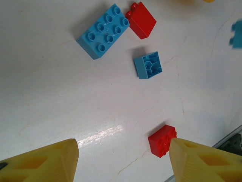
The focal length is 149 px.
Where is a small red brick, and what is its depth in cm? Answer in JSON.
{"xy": [162, 141], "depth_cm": 23.8}
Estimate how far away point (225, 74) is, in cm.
39.5
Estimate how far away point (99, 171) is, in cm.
19.9
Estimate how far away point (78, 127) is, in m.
0.18
